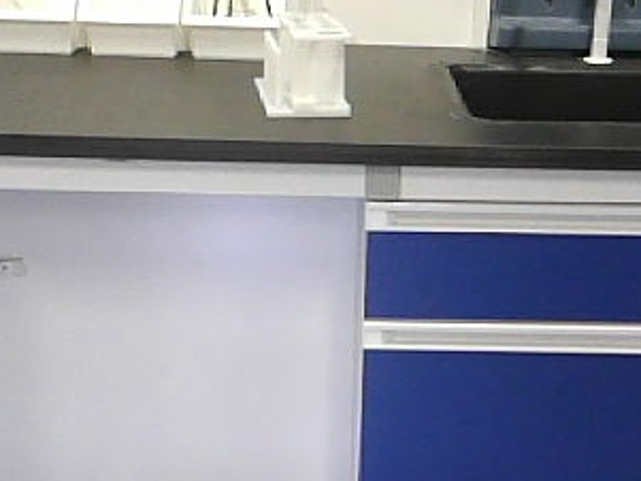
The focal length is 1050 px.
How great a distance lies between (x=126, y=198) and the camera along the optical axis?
1.552 metres

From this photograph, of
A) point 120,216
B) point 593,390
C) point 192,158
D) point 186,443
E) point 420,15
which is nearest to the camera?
point 192,158

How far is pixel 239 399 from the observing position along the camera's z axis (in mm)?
1635

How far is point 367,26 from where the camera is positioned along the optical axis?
6.081ft

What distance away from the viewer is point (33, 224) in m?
1.569

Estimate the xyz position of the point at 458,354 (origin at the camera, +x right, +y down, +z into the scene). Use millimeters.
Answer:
(163, 134, 1229)

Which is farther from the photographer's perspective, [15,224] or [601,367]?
[15,224]

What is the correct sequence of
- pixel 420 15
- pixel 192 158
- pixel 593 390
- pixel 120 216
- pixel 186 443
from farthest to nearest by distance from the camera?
1. pixel 420 15
2. pixel 186 443
3. pixel 120 216
4. pixel 593 390
5. pixel 192 158

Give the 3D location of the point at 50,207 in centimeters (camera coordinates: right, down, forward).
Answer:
(-39.1, -4.6, 156.1)

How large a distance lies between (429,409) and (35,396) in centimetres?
69.9

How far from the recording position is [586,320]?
121.3 centimetres

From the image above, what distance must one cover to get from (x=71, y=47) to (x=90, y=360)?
48.4cm

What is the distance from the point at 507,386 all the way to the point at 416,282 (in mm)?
172

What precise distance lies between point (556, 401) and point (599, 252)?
7.46 inches

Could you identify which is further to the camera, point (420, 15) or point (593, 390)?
point (420, 15)

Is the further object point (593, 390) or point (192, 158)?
point (593, 390)

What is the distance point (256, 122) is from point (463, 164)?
0.252m

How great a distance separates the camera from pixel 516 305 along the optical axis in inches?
47.65

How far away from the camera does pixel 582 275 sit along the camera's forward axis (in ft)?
3.930

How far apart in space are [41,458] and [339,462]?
47.3 centimetres

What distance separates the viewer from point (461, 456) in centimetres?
126.5

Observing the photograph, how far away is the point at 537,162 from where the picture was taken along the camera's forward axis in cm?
114.3

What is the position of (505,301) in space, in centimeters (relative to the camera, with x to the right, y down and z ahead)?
(21.4, 7.0, 120.9)
